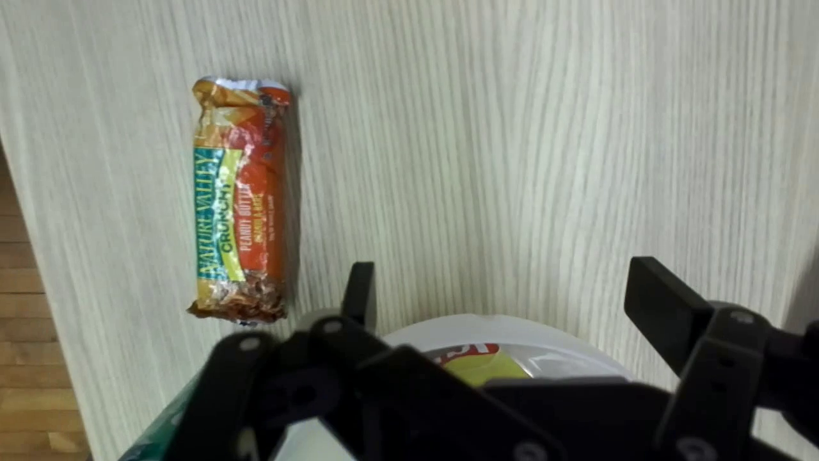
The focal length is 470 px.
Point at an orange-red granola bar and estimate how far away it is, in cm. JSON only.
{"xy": [240, 198], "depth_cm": 22.6}
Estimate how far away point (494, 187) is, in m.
0.25
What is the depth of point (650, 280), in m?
0.14
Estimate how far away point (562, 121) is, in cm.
24.3
